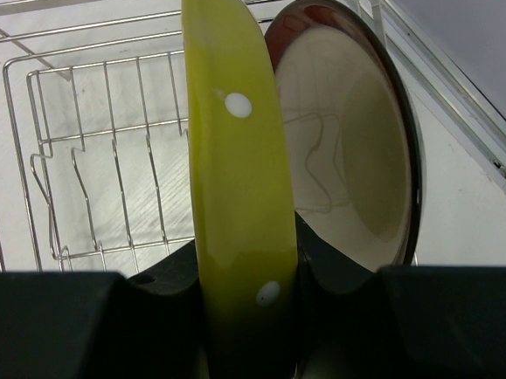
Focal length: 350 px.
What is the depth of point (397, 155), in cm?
15.2
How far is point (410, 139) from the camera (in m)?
0.139
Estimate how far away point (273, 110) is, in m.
0.089
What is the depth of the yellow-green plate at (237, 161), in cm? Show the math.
Real size ≈ 2.5 cm
Opposite edges: (190, 176), (289, 167)
Size in the image = √((289 − 190)² + (176 − 167)²) = 99 px
Depth = focal length × real size ÷ size in the image = 350 × 2.5 ÷ 99 = 8.8 cm
